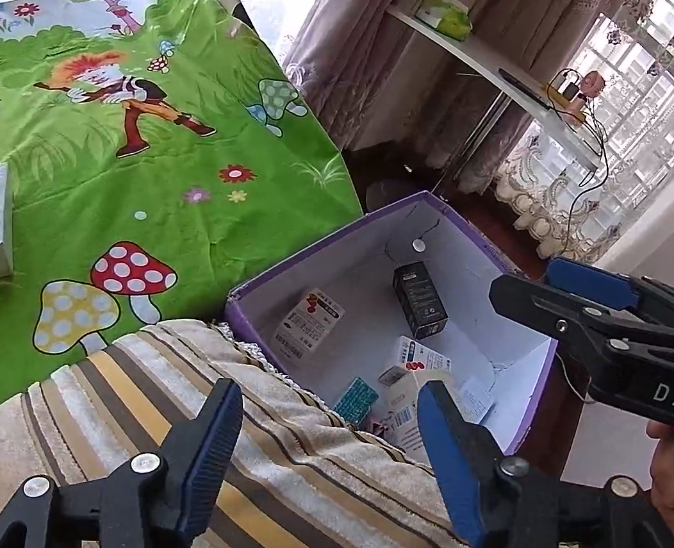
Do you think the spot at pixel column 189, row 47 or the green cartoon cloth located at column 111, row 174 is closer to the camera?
the green cartoon cloth located at column 111, row 174
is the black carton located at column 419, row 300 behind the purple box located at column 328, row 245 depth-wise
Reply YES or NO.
YES
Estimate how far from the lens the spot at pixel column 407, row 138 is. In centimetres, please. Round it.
approximately 172 centimetres
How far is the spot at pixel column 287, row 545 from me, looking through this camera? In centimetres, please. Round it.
approximately 10 centimetres
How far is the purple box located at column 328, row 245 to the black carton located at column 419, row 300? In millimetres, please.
approximately 167 millimetres
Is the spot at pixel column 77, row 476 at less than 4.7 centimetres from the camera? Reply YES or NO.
NO
